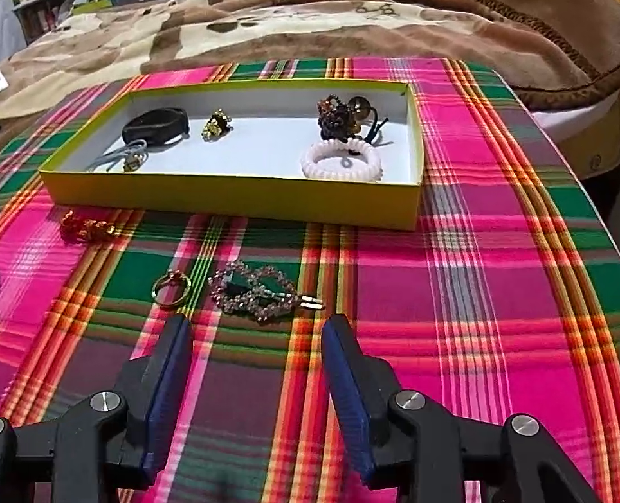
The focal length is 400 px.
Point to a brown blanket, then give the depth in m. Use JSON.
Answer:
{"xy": [321, 8], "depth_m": 0.916}

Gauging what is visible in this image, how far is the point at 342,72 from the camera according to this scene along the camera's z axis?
415 mm

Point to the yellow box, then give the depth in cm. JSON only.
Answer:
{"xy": [231, 194], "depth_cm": 23.5}

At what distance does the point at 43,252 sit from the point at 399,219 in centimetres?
24.1

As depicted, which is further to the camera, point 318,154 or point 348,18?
point 348,18

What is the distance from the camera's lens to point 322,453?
14.5 cm

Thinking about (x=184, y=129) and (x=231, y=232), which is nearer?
(x=231, y=232)

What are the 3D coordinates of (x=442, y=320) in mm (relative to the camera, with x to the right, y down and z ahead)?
(66, 35, 187)

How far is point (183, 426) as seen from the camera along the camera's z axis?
0.154 metres

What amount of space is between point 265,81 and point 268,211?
0.525ft

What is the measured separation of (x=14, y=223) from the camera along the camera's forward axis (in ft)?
0.853

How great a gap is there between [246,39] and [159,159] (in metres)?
0.543

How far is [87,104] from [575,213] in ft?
1.779

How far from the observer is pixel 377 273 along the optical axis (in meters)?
0.211

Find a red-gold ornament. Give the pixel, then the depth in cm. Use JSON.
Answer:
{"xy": [87, 229], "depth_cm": 23.7}

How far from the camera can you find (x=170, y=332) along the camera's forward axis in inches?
4.07

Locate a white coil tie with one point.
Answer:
(341, 162)

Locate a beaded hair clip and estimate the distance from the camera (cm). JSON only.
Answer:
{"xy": [257, 290], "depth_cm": 19.6}

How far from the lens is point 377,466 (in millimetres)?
70

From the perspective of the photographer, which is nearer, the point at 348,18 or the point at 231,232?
the point at 231,232

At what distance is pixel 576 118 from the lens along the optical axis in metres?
0.561

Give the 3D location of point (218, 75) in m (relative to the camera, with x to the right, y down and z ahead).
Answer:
(-0.108, -0.216, 0.442)

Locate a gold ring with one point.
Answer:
(172,288)
